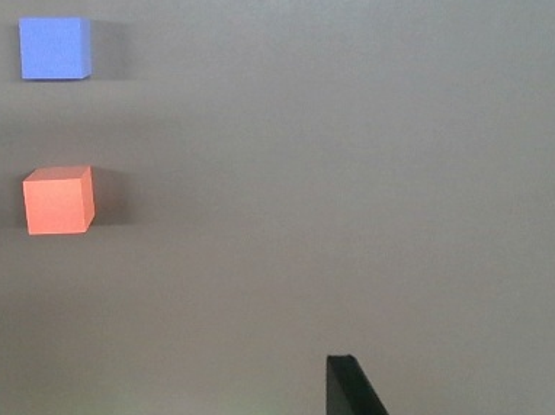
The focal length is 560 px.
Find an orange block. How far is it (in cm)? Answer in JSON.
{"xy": [57, 192], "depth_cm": 59.5}
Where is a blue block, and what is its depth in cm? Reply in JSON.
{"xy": [54, 42], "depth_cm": 56.2}
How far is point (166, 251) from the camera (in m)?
0.68
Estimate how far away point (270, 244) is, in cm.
67.7
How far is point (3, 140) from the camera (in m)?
0.65
